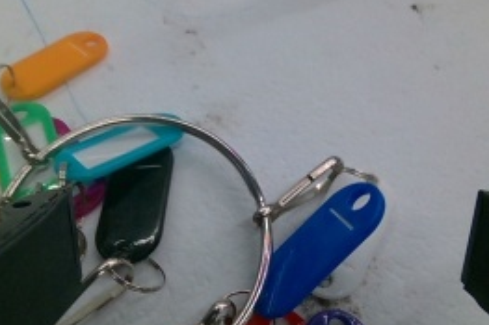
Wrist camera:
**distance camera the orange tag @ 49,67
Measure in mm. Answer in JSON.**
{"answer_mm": 164}

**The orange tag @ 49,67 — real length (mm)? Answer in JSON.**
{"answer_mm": 48}

